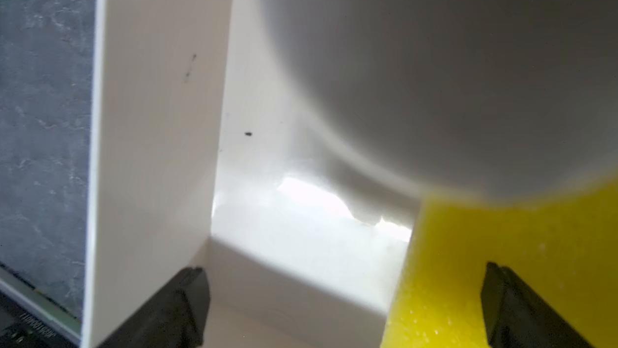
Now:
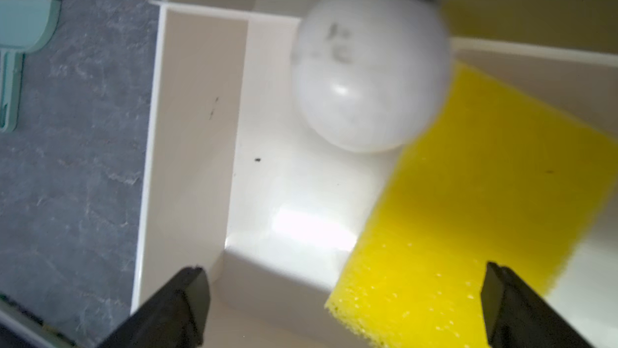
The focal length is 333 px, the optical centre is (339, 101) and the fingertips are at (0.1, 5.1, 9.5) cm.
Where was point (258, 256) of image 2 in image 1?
[250, 247]
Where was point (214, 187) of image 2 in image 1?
[194, 165]
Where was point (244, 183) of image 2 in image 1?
[232, 160]
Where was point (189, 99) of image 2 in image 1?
[153, 54]
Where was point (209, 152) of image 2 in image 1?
[187, 124]
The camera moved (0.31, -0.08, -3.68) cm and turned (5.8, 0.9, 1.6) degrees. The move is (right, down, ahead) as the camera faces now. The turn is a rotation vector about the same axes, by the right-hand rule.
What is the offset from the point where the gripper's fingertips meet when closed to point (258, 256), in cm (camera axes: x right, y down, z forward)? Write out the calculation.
Same point in image 1: (250, 247)
Lens distortion: small
Corrected for the turn = (250, 247) rotated by (-5.8, -0.9, -1.6) degrees = (244, 293)
Disparity in y = 293 − 256 = 37 px
Pixels from centre = 293 − 101 = 192 px
Depth = (focal length × move down − pixels from centre × move ahead) / disparity = (333 × (-0.08) − 192 × (-3.68)) / 37 = (-26.64 − (-706.56)) / 37 = 679.92 / 37 = 18.4 cm
Right of the camera ≈ -4.5 cm
Down from the camera ≈ 8.0 cm
From the fingertips = (right, down, depth) − fingertips = (-4.5, 8.0, 18.4) − (0.1, 5.1, 9.5) = (-4.6, 2.9, 8.9) cm
Would closing now pinch that exact spot? no
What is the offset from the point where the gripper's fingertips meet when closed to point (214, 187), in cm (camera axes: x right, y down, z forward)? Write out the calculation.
Same point in image 1: (194, 165)
Lens distortion: small
Corrected for the turn = (194, 165) rotated by (-5.8, -0.9, -1.6) degrees = (186, 206)
Disparity in x = 186 − 214 = -28 px
Pixels from centre = 186 − 339 = -153 px
Depth = (focal length × move right − pixels from centre × move ahead) / disparity = (333 × 0.31 − (-153) × (-3.68)) / (-28) = (103.23 − 563.04) / (-28) = -459.81 / (-28) = 16.4 cm
Right of the camera ≈ -6.2 cm
Down from the camera ≈ 4.0 cm
From the fingertips = (right, down, depth) − fingertips = (-6.2, 4.0, 16.4) − (0.1, 5.1, 9.5) = (-6.3, -1.1, 6.9) cm
Would closing now pinch that exact spot? no
